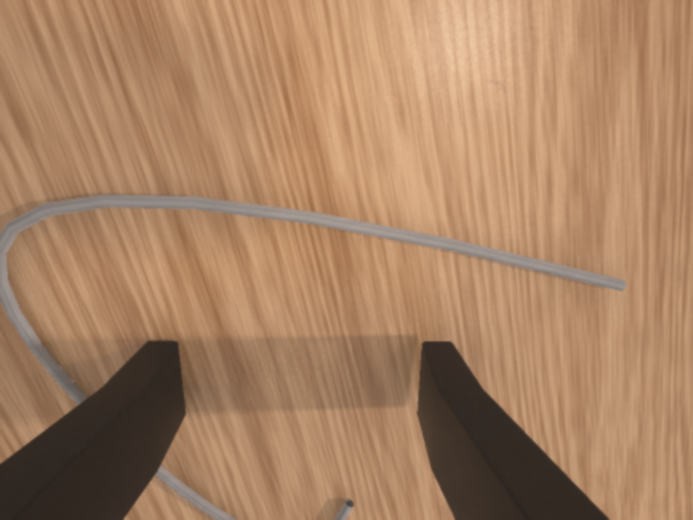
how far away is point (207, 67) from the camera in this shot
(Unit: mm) 108 millimetres
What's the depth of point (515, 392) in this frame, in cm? 14.2 centimetres
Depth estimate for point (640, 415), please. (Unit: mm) 148 millimetres
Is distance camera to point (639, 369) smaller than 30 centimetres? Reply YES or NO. YES
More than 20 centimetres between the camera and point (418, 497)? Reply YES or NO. NO
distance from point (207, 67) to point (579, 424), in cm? 14.6 centimetres
